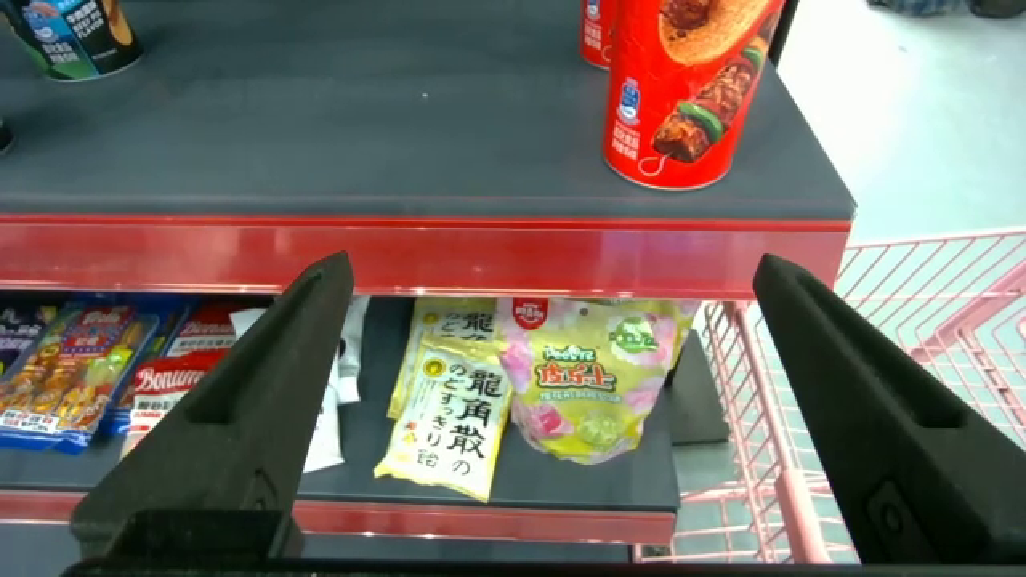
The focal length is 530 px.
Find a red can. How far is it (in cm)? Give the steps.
Location: (690, 88)
Opposite edges: (607, 93), (753, 95)
Apparent size = √((753 − 607)² + (95 − 93)²) = 146 px
Physical size ≈ 6.1 cm
Depth = focal length × physical size / apparent size = 530 × 6.1 / 146 = 22.1 cm
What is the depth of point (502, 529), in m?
0.59
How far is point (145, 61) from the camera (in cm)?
38.4
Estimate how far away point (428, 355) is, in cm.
66.0
